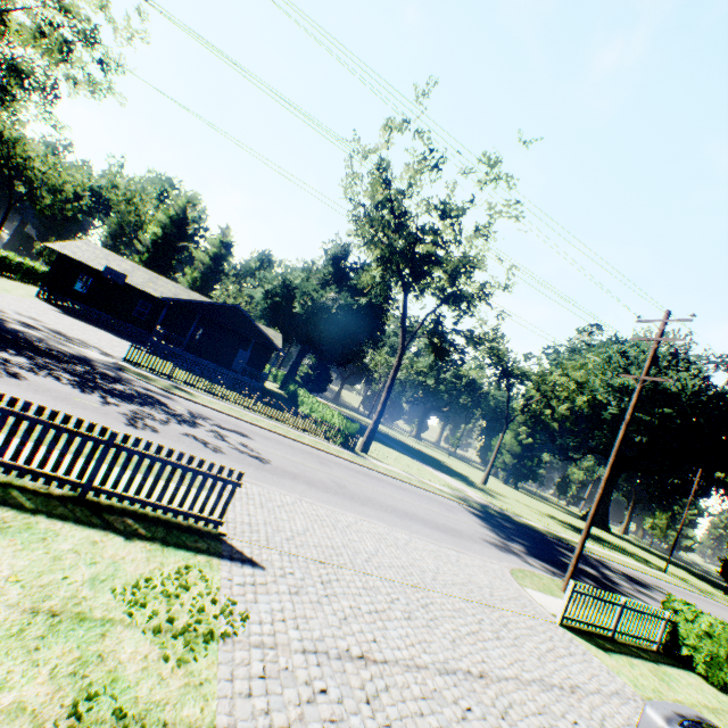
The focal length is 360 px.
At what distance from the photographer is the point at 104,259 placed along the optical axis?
34.3 meters

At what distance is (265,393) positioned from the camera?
128 ft

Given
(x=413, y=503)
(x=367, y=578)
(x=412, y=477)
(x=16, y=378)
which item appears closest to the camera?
(x=367, y=578)

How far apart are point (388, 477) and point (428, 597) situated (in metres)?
13.6

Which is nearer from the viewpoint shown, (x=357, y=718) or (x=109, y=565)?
(x=357, y=718)

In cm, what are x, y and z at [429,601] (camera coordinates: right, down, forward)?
(151, 548, 841)

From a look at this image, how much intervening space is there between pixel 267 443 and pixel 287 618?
11.5m

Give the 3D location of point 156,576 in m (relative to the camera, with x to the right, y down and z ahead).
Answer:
(-3.04, 3.11, 5.33)

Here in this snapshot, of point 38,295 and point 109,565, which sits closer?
point 109,565

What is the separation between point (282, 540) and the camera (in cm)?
806

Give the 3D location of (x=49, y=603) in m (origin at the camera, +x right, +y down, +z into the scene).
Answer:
(-3.59, 2.74, 4.16)

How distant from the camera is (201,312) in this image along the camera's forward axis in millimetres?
31500

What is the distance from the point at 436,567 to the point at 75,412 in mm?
11101

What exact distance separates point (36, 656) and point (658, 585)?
38356mm

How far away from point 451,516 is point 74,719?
17603mm

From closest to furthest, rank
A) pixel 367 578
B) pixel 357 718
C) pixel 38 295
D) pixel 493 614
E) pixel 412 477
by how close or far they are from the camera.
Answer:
pixel 357 718 < pixel 367 578 < pixel 493 614 < pixel 412 477 < pixel 38 295

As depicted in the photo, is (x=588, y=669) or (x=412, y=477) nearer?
(x=588, y=669)

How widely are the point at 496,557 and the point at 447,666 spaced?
960 centimetres

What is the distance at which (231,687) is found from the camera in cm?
414

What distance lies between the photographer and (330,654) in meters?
5.34

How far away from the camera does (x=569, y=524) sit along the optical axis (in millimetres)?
46188

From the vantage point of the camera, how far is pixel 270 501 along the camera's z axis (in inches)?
390

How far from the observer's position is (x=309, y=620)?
588 cm
